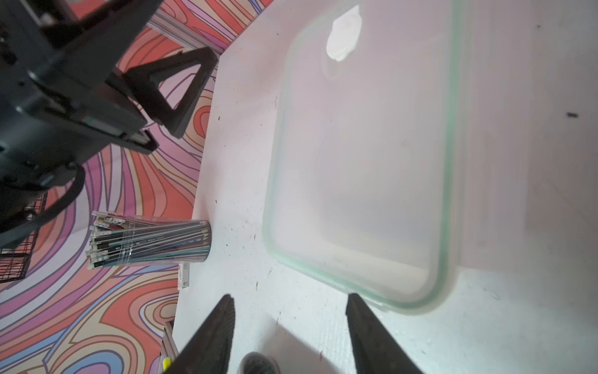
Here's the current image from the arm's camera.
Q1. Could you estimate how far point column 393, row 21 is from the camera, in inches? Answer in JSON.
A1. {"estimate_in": 8.1}

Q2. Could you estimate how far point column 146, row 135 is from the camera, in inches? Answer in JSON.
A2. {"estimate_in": 7.6}

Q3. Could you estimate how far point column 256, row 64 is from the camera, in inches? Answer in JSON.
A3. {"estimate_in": 16.4}

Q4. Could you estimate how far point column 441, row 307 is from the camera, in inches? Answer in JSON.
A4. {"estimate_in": 5.7}

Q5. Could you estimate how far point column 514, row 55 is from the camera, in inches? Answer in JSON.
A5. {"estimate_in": 5.4}

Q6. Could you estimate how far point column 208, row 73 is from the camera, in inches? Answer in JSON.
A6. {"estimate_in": 7.8}

